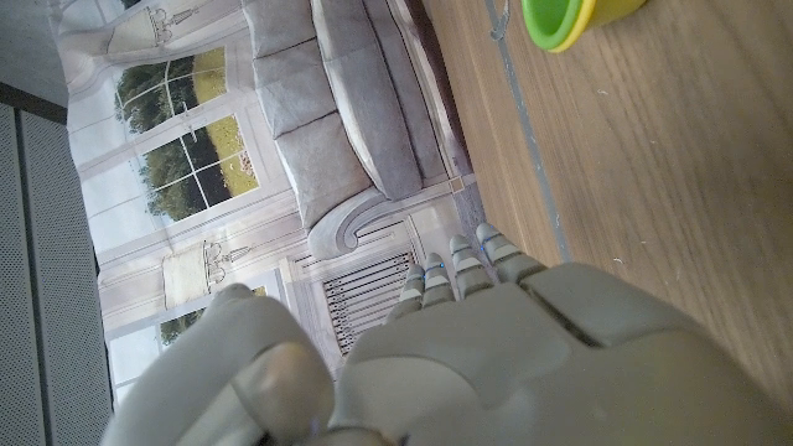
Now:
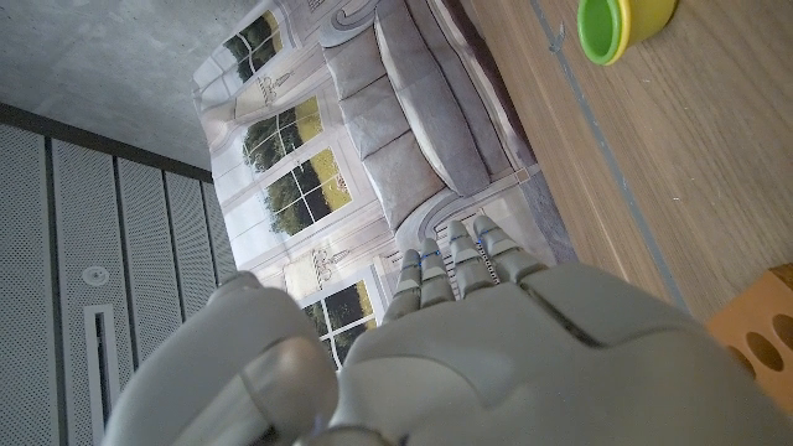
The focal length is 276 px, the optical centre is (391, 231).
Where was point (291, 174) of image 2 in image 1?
[180, 141]
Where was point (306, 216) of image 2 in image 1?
[198, 198]
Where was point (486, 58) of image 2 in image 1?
[431, 42]
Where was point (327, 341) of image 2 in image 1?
hidden
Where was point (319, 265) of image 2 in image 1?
[209, 263]
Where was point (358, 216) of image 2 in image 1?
[265, 206]
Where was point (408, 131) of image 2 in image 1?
[334, 113]
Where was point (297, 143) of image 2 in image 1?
[191, 102]
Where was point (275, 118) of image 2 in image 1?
[165, 65]
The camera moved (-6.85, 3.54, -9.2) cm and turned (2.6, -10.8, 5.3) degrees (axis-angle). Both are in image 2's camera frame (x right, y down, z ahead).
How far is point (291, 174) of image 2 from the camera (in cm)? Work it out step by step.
Same point in image 1: (180, 141)
Lens distortion: small
With the camera's turn undone = (180, 141) rotated by (-2.6, 10.8, -5.3) degrees = (249, 179)
Shift in x = 249 − 291 = -42 px
Pixels from centre = 249 − 391 = -142 px
Depth = (focal length × move right − pixels from centre × move ahead) / shift = (276 × (-6.85) − (-142) × (-9.2)) / (-42) = (-1890.6 − 1306.4) / (-42) = -3197 / (-42) = 76.1 cm
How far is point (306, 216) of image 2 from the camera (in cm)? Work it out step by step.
Same point in image 1: (198, 198)
Lens distortion: small
With the camera's turn undone = (198, 198) rotated by (-2.6, 10.8, -5.3) degrees = (266, 227)
Shift in x = 266 − 306 = -40 px
Pixels from centre = 266 − 391 = -125 px
Depth = (focal length × move right − pixels from centre × move ahead) / shift = (276 × (-6.85) − (-125) × (-9.2)) / (-40) = (-1890.6 − 1150) / (-40) = -3040.6 / (-40) = 76.0 cm
